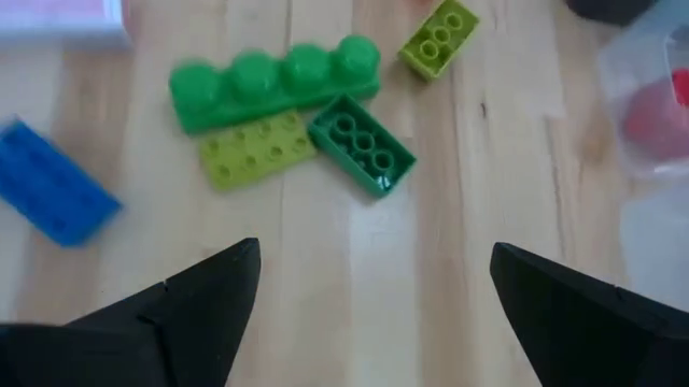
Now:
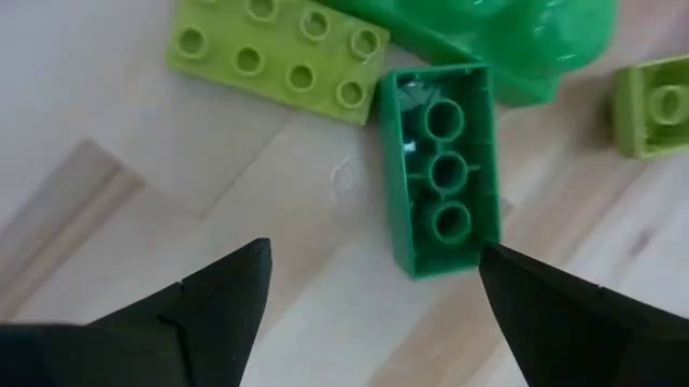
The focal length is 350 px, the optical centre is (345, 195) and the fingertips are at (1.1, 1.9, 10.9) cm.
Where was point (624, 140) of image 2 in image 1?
[426, 76]
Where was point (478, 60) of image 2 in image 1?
[339, 91]
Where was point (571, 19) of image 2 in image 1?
[356, 55]
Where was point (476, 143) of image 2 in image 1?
[366, 122]
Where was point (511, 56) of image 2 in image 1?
[351, 80]
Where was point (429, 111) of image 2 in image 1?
[336, 125]
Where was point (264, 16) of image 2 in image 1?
[242, 141]
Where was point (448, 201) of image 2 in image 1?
[373, 153]
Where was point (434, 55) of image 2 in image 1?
[320, 103]
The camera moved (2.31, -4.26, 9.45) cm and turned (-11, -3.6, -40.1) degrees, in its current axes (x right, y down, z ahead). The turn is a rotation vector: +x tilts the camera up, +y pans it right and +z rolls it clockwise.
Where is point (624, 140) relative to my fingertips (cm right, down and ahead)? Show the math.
In image 1: (426, 76)
Lens distortion: small
With the camera's turn undone = (426, 76) rotated by (11, 3.6, 40.1) degrees = (542, 96)
Disparity in x = 542 − 624 = -82 px
Pixels from centre = 542 − 345 = 197 px
Depth = (focal length × move right − pixels from centre × move ahead) / disparity = (350 × 2.31 − 197 × 9.45) / (-82) = (808.5 − 1861.65) / (-82) = -1053.15 / (-82) = 12.8 cm
Right of the camera = (x − centre x) × depth / focal length = (624 − 345) × 12.8 / 350 = 10.2 cm
Down from the camera = (y − centre y) × depth / focal length = (140 − 195) × 12.8 / 350 = -2.0 cm
Offset = (right, down, depth) − fingertips = (10.2, -2.0, 12.8) − (1.1, 1.9, 10.9) = (9.1, -3.9, 1.9) cm
If I closed now, would that point be between the fingertips? no
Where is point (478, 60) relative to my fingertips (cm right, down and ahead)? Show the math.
In image 1: (339, 91)
Lens distortion: small, but there's too little parallax to triangulate reliably
Depth by eye ≈ 10.8 cm
Right of the camera = (x − centre x) × depth / focal length = (478 − 345) × 10.8 / 350 = 4.1 cm
Down from the camera = (y − centre y) × depth / focal length = (60 − 195) × 10.8 / 350 = -4.2 cm
Offset = (right, down, depth) − fingertips = (4.1, -4.2, 10.8) − (1.1, 1.9, 10.9) = (3.0, -6.1, -0.1) cm
If I closed now, would that point be between the fingertips? no
